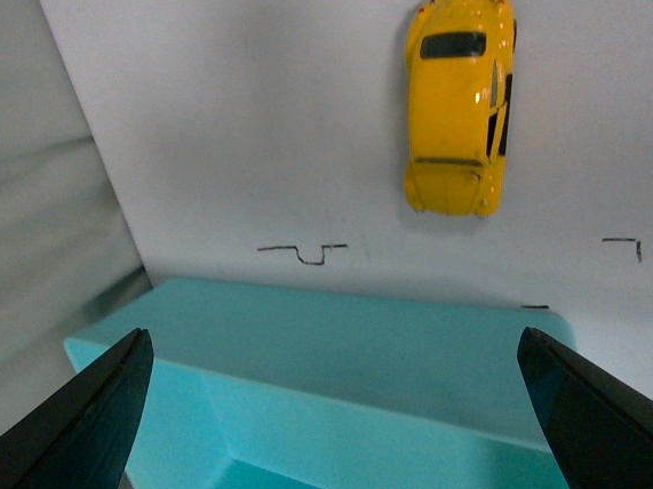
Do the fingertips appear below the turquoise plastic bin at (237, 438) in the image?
No.
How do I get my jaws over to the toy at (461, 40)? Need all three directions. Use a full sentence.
Relative to the jaws and in their own frame, the toy at (461, 40) is 6.3 cm right, 4.6 cm up and 12.3 cm forward.
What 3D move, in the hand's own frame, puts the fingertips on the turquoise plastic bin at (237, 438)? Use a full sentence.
The fingertips will meet the turquoise plastic bin at (237, 438) after a gripper-frame move of 5.9 cm left, 34.0 cm down and 22.1 cm forward.
